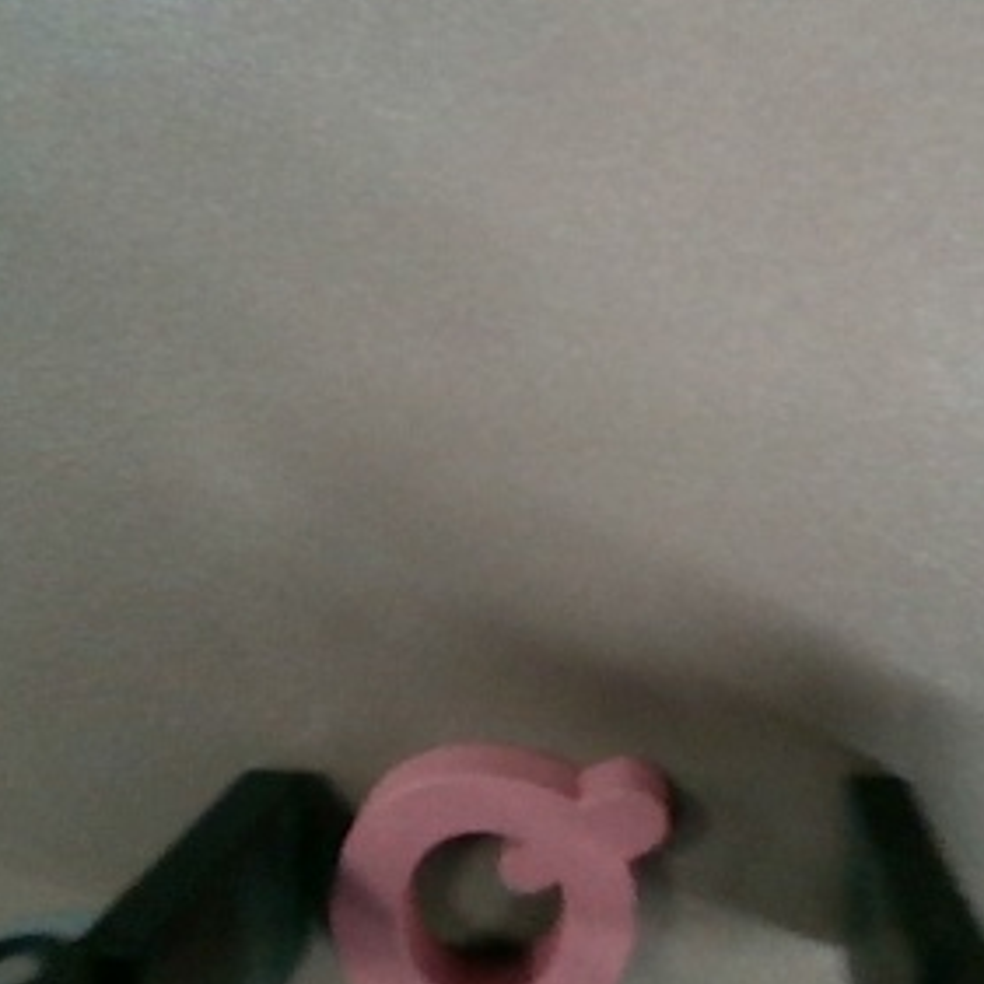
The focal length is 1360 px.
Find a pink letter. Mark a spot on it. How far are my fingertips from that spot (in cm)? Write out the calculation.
Where the fingertips would meet: at (573, 867), depth ≈ 16.4 cm
Pink letter: at (572, 828), depth ≈ 14.1 cm
Ahead = object depth − fingertip depth = 14.1 − 16.4 = -2.3 cm
Right of the fingertips ≈ 0.1 cm
Down from the fingertips ≈ -1.3 cm
Straight-line distance = √(ahead² + right² + down²) = √((-2.3)² + 0.1² + (-1.3)²) = 2.6 cm
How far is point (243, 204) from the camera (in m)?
0.140
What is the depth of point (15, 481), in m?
0.144
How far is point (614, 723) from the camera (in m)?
0.147
